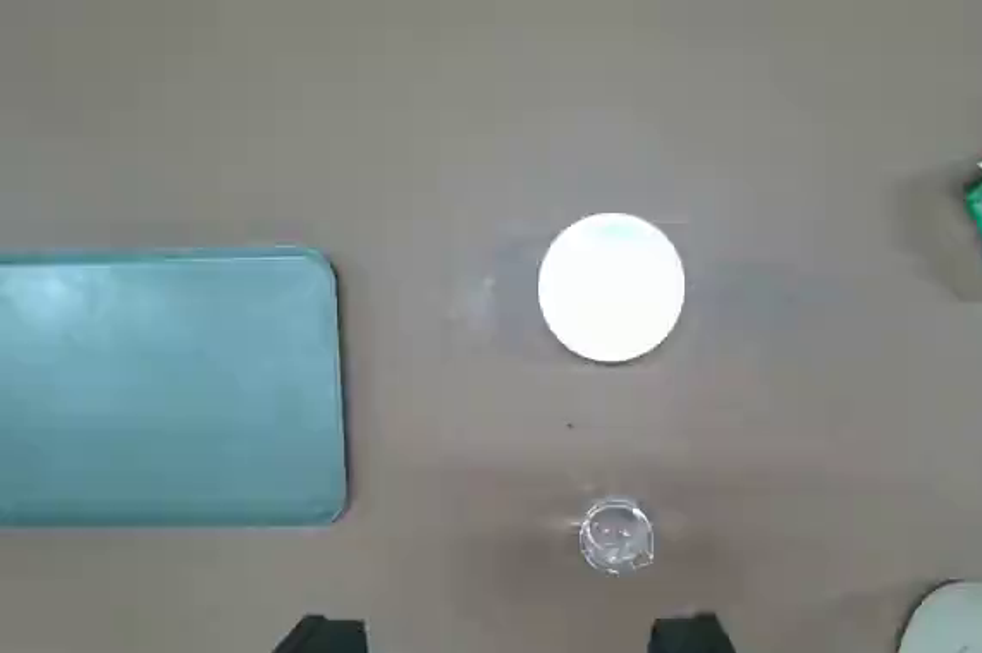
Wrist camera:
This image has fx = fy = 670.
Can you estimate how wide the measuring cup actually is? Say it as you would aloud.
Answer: Seven centimetres
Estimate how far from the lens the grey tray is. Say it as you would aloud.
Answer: Sixty centimetres
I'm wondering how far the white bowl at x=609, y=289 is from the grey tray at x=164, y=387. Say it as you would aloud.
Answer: Forty-one centimetres
